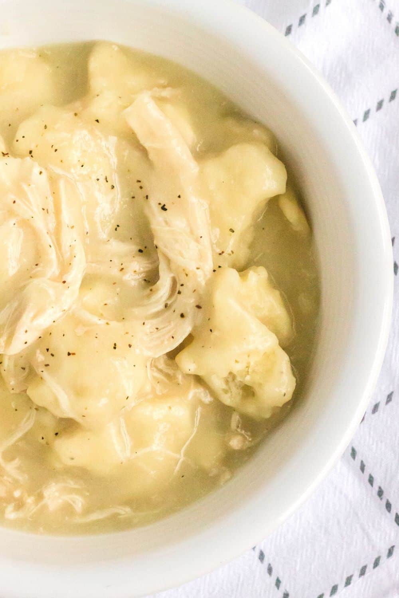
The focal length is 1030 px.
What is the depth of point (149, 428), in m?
0.288
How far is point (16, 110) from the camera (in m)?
0.292
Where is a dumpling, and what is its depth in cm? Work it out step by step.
Location: (152, 435)
Edges: (66, 464), (216, 412)
Size in pixels = sqrt((216 - 66)**2 + (464 - 412)**2) = 159 px
Actual size ~ 4.5 cm
Distance = focal length * actual size / size in pixels = 1030 * 4.5 / 159 = 29.2 cm
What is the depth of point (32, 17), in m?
0.289
